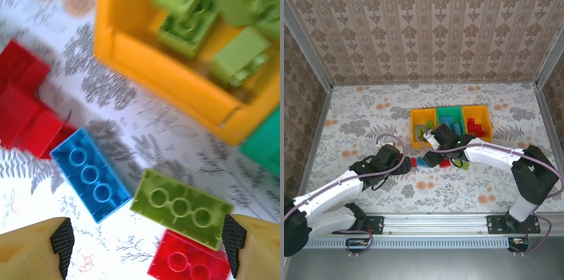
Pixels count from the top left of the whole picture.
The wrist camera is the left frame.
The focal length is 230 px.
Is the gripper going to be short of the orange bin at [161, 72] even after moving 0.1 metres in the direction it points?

no

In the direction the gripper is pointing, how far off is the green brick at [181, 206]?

2.1 inches

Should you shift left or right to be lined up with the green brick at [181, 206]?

right

